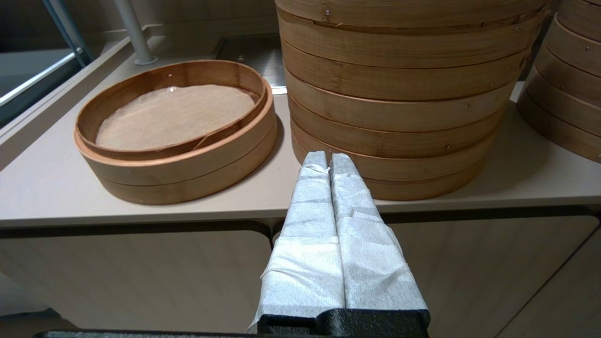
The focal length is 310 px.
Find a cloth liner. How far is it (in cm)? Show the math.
Pixel: (176, 115)
Opposite edges: (96, 136), (249, 94)
Span in pixels = sqrt((249 - 96)^2 + (136 - 94)^2) = 159 px
Physical span ≈ 22.9 cm
Depth = focal length * physical span / span in pixels = 310 * 22.9 / 159 = 44.6 cm
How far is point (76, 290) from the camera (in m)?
0.495
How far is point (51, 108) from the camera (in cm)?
54.3
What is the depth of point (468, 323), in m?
0.571
